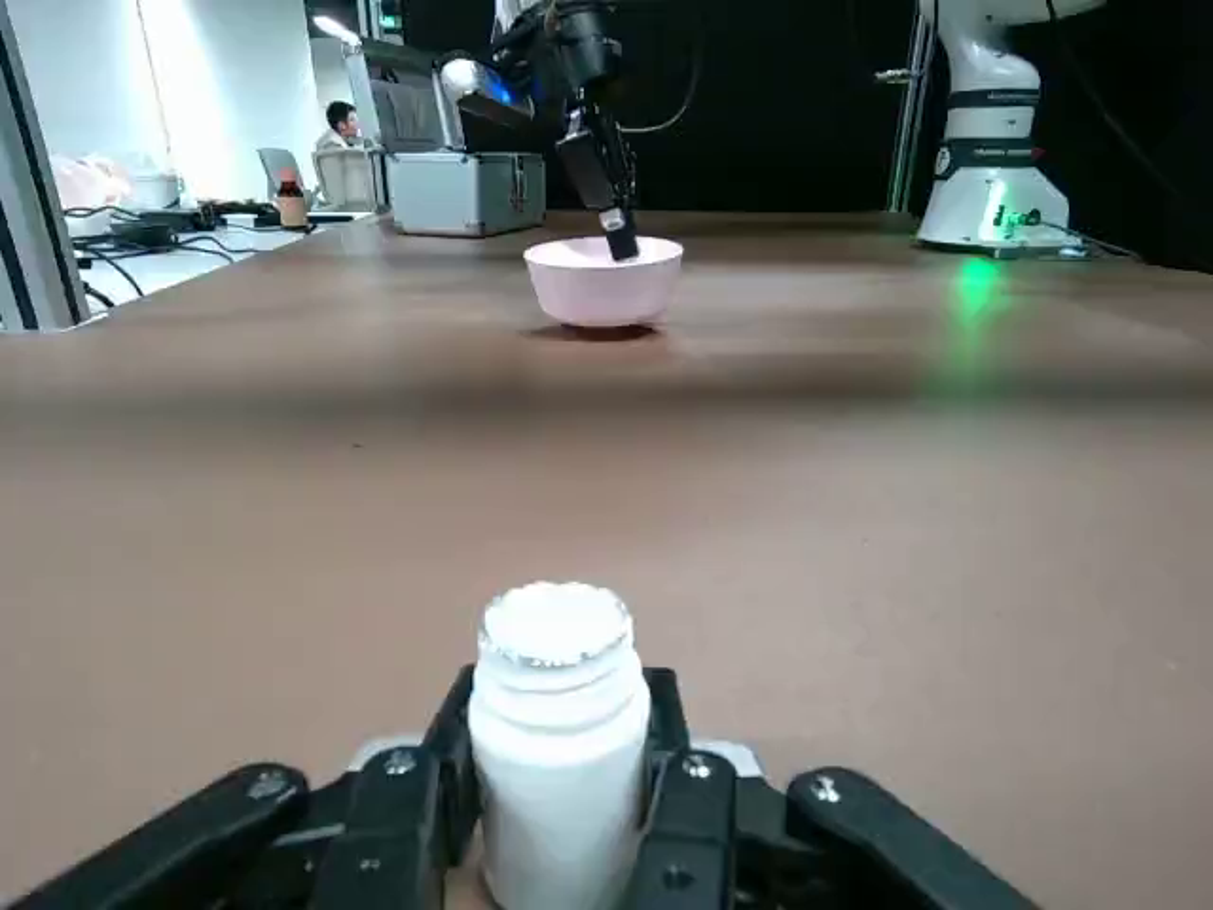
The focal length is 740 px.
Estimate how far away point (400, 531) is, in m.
0.271
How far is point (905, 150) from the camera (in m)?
1.613
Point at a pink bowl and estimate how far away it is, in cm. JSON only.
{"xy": [588, 289], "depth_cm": 49.2}
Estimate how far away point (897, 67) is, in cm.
156.9
